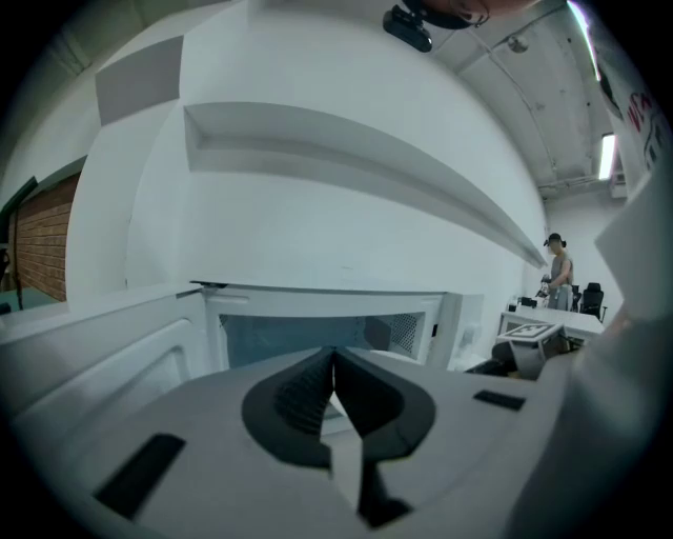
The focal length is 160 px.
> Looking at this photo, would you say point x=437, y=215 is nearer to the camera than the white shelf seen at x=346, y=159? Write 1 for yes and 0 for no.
0
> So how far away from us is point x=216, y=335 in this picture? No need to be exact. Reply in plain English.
The distance between the lens and point x=216, y=335 is 14 cm.
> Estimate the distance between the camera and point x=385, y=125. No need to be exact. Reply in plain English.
By my estimate, point x=385, y=125 is 40 cm from the camera.
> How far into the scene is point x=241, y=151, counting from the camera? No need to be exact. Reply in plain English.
In camera coordinates, point x=241, y=151 has a depth of 42 cm.
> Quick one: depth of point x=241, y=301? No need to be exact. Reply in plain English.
The camera sees point x=241, y=301 at a depth of 15 cm.
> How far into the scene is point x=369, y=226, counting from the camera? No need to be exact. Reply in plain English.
The photo places point x=369, y=226 at a depth of 57 cm.
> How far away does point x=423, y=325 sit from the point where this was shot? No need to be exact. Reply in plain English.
The camera sees point x=423, y=325 at a depth of 23 cm.
